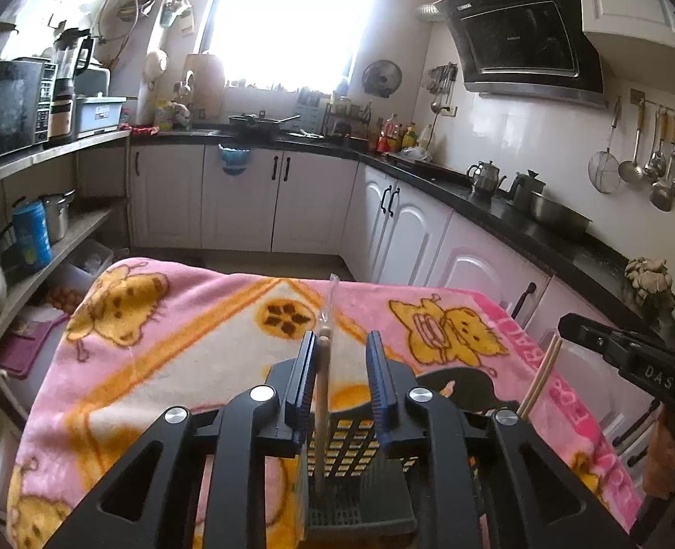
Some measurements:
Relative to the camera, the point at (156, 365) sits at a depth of 0.3 m.
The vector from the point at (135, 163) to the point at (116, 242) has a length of 0.4 m.
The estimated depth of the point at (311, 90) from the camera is 1.7 m.
